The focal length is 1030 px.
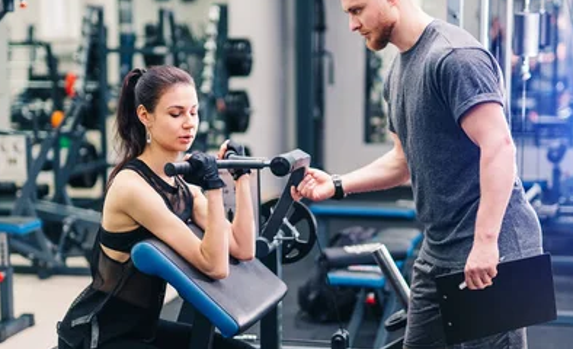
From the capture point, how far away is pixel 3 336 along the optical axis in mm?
4493

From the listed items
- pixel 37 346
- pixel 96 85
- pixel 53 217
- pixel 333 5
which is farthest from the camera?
pixel 333 5

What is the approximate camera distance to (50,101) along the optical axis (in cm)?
891

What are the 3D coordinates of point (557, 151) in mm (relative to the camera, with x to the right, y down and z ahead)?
(1865, -155, 7120)

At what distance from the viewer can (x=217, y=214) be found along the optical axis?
2.25 meters

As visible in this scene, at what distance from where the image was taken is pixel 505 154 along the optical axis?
215 centimetres

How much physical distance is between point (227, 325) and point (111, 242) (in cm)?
36

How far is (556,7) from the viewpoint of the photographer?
6.78m

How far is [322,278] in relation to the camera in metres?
4.71

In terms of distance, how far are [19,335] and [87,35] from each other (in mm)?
3458

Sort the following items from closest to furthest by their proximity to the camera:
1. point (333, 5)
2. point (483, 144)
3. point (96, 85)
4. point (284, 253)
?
point (483, 144)
point (284, 253)
point (96, 85)
point (333, 5)

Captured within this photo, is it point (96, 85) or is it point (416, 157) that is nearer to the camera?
point (416, 157)

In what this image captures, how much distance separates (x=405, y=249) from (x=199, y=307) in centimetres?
214

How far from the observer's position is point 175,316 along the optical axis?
4929mm

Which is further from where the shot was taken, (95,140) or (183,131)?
(95,140)

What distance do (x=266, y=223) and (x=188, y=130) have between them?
0.41 m

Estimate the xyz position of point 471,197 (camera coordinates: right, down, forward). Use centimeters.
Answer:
(41, 5, 228)

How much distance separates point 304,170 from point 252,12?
18.6 feet

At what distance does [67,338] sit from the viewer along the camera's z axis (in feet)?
7.59

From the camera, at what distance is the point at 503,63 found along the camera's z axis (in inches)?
141

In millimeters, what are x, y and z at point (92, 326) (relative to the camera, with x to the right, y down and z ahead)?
(-430, 337, 2279)

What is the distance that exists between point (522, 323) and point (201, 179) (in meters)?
0.78
